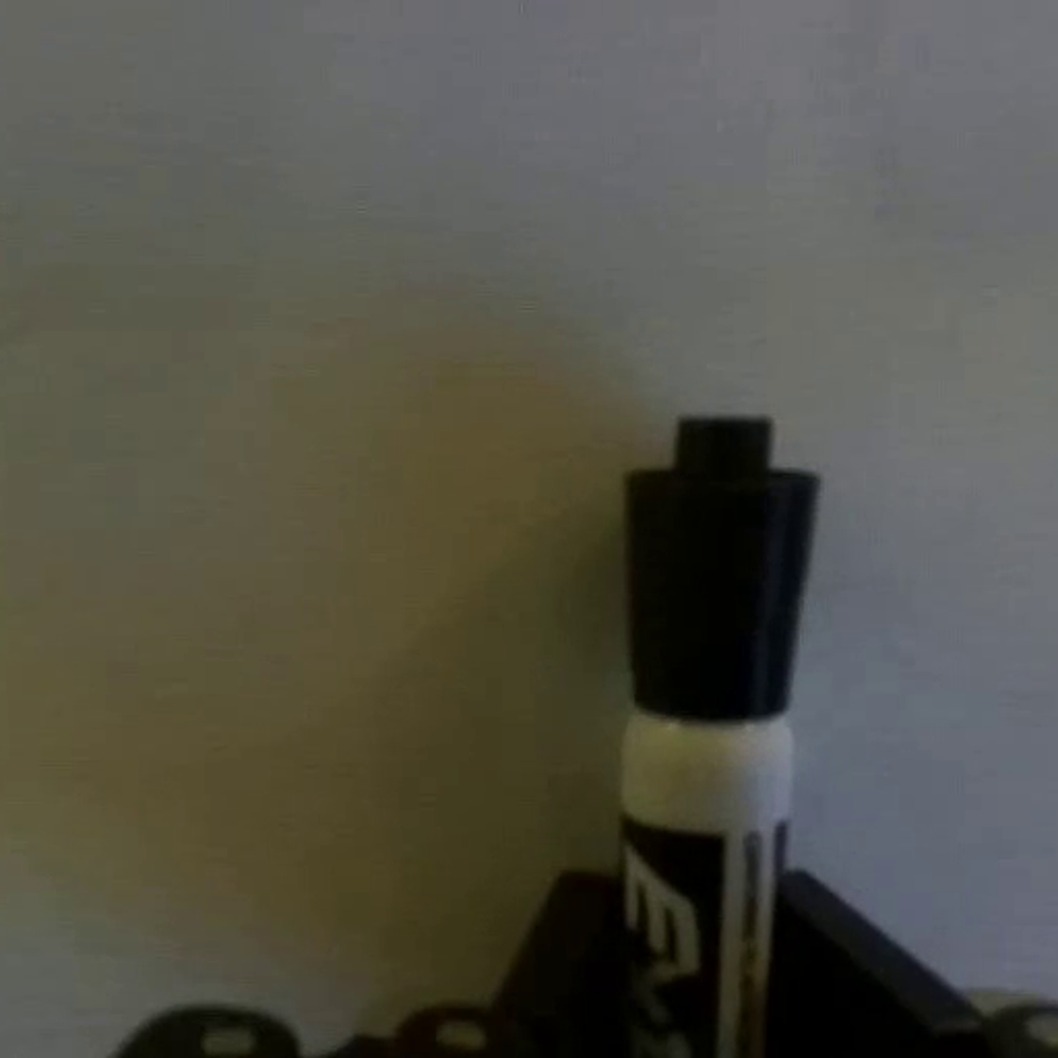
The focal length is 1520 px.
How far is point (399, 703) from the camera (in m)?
0.161
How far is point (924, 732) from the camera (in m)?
0.166
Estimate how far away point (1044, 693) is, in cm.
16.5
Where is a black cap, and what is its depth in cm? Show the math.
Pixel: (720, 513)
Opposite edges: (722, 418), (722, 720)
Size in the image = 720 − 418 = 302 px
Physical size ≈ 2.8 cm
Depth = focal length × physical size ÷ size in the image = 1520 × 2.8 ÷ 302 = 14.1 cm
